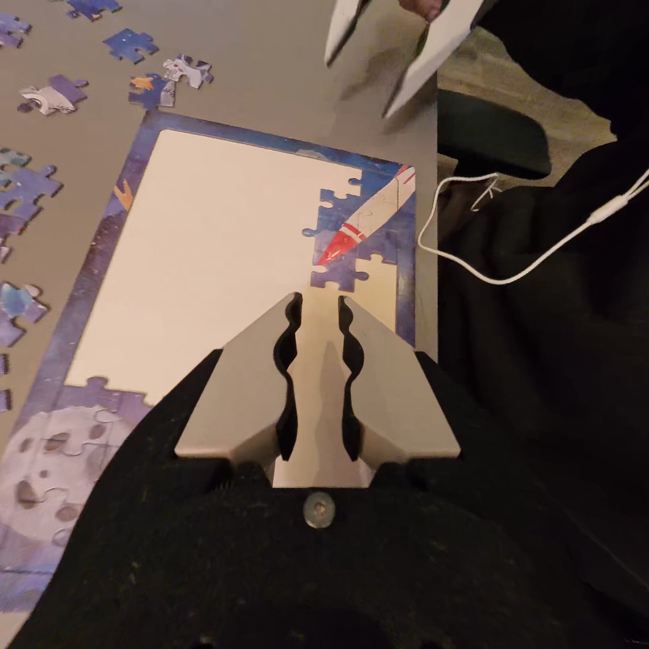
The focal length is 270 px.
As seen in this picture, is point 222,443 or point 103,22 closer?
point 222,443

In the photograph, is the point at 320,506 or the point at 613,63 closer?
the point at 320,506

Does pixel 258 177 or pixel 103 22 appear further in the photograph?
pixel 103 22

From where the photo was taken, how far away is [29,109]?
7.53 inches

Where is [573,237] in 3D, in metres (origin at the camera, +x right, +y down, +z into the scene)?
(0.153, -0.054, 0.168)

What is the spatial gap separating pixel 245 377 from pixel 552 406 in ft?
0.532

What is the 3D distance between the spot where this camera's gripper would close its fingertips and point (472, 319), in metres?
0.107

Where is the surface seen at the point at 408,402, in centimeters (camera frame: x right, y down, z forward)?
(2.3, 2.2, 7.6)

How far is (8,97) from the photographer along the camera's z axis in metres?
0.192

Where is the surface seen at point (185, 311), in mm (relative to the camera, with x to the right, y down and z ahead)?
(-86, -8, 169)

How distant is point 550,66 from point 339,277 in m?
0.300

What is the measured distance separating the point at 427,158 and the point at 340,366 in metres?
0.200

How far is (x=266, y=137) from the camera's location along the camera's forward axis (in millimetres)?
217

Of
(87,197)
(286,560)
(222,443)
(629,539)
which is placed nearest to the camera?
(286,560)

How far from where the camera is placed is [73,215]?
0.175 metres

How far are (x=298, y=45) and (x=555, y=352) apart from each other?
1.082ft

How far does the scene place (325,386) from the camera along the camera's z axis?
6.63 inches

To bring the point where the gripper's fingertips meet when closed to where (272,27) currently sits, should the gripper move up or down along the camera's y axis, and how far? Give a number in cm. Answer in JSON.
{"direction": "up", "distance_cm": 26.3}

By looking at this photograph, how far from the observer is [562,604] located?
4.1 cm

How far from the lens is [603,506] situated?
0.127 metres

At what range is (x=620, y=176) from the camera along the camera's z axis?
0.567 ft

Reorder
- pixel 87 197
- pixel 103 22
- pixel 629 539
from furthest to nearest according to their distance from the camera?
pixel 103 22, pixel 87 197, pixel 629 539

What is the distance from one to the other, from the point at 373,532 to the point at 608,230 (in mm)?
211

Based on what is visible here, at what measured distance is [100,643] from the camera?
0.037m

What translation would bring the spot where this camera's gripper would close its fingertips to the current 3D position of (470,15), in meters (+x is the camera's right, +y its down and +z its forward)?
(0.088, -0.173, 0.012)

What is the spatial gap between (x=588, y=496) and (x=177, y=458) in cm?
18.1

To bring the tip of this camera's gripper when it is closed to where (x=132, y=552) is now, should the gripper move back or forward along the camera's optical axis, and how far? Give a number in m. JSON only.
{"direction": "back", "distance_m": 0.108}
